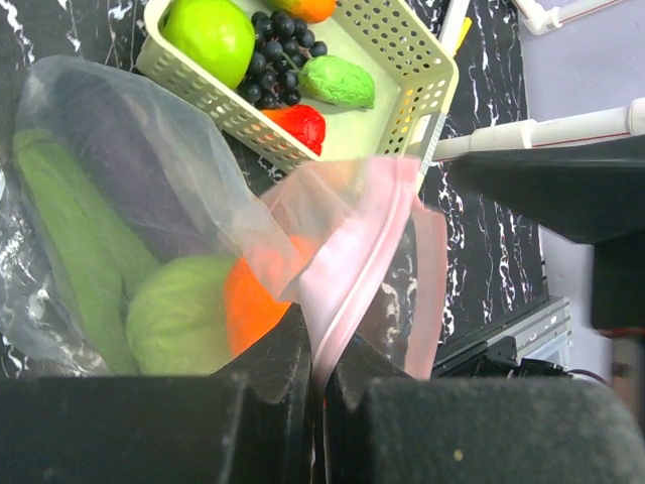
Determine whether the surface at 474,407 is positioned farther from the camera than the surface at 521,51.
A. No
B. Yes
A. No

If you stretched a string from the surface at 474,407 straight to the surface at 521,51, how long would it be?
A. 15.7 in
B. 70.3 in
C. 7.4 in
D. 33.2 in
D. 33.2 in

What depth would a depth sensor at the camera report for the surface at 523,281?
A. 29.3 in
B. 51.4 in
A. 29.3 in

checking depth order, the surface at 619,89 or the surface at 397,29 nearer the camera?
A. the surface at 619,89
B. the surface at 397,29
B. the surface at 397,29

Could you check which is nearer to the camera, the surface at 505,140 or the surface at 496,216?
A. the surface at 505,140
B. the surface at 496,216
A. the surface at 505,140

